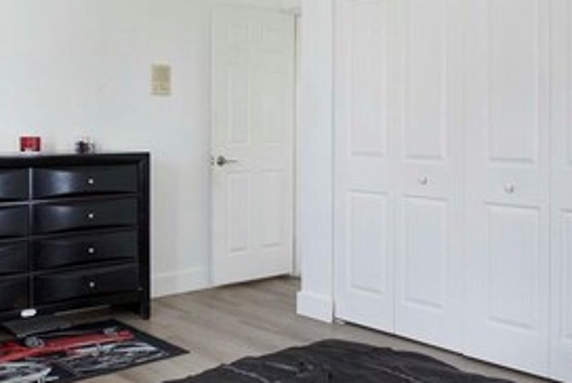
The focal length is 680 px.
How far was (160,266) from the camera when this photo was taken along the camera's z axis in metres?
5.08

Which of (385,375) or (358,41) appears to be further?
(358,41)

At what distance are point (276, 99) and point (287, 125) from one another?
234 mm

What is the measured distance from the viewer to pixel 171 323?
4.45m

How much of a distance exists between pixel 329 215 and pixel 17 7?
2421mm

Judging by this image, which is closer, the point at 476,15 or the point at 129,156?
the point at 476,15

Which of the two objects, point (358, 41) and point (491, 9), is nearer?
point (491, 9)

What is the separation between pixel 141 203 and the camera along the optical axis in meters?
4.43

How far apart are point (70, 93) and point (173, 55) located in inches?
34.2

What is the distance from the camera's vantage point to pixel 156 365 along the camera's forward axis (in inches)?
145

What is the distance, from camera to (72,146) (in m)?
4.58

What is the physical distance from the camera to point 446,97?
3.75 m

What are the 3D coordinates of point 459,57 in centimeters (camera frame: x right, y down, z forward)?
(95, -74, 366)

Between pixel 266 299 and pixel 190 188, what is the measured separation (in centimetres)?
101

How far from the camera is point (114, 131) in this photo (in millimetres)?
4789

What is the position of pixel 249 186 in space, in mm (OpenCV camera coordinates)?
(-297, -58, 5489)

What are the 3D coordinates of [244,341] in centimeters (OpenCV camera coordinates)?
(-24, 86, 410)

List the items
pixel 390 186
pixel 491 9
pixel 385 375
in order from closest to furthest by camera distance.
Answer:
pixel 385 375 < pixel 491 9 < pixel 390 186

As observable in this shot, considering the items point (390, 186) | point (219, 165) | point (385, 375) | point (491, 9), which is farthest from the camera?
point (219, 165)

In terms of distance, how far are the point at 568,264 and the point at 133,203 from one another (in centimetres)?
258

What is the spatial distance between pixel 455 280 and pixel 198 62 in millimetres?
2576

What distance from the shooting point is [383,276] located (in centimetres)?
422

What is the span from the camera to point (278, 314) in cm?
469
